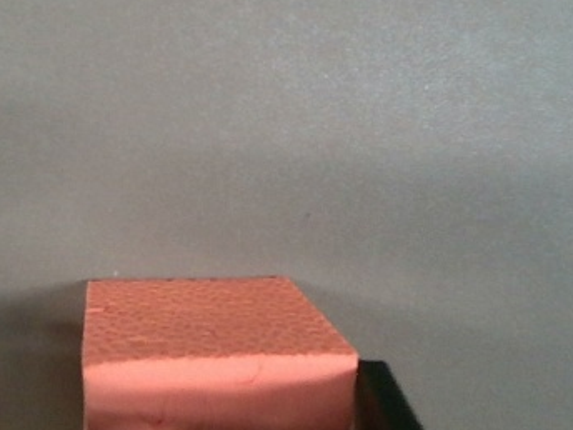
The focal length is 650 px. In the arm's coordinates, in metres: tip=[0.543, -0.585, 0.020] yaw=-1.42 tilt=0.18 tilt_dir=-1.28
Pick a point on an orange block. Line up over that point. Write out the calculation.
Orange block: at (207, 407)
Spot straight below the gripper: (174, 399)
Gap right in the picture ≈ 0.003 m
Gap up in the picture ≈ 0.012 m
Picture right, in the arm's axes = (cos(yaw), sin(yaw)) = (cos(-1.42), sin(-1.42)) = (0.150, -0.989)
Picture up, in the arm's axes = (-sin(yaw), cos(yaw)) = (0.989, 0.150)
Move = gap right * picture right + gap up * picture up = 0.003 * (0.150, -0.989) + 0.012 * (0.989, 0.150) = (0.012, -0.001) m
New position = tip + move = (0.543, -0.585) + (0.012, -0.001) = (0.555, -0.586) m
Length of the move = sqrt(0.012^2 + (-0.001)^2) = 0.012 m
Lined up before moving (within 0.02 m)? 0.012 < 0.02, so yes
